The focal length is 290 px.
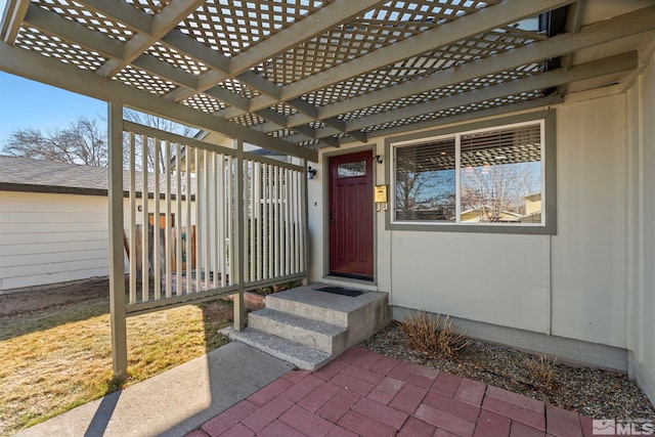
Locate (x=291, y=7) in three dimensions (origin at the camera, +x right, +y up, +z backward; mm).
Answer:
(-226, 1311, -1802)

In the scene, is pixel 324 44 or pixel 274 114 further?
pixel 274 114

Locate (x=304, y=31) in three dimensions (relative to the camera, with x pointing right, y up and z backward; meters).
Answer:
(-0.15, 1.24, -1.91)

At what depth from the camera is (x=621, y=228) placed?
2.77 m

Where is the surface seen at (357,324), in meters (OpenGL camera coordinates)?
(0.36, -1.27, -3.46)

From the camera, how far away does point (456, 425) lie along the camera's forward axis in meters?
2.10

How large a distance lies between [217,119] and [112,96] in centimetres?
106

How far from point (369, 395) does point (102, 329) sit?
3598 millimetres

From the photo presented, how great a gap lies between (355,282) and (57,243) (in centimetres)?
672

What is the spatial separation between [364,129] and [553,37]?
7.69 feet

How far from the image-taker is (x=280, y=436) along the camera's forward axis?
198 cm

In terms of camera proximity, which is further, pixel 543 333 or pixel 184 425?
pixel 543 333

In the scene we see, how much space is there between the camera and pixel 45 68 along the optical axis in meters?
2.21

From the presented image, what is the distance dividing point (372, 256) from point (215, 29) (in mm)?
3474

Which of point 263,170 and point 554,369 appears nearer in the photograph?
point 554,369

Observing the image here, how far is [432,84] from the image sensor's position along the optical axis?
8.63 feet

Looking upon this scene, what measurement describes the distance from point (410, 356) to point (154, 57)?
3.74m

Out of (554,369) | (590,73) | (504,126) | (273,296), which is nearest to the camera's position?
(590,73)

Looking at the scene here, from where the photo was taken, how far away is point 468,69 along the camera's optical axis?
8.02 ft

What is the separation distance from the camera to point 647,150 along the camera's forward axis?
2.30 meters

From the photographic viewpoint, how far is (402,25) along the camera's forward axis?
195 cm

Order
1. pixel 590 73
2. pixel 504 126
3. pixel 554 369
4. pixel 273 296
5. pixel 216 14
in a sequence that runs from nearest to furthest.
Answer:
pixel 216 14
pixel 590 73
pixel 554 369
pixel 504 126
pixel 273 296

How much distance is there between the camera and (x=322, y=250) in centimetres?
489
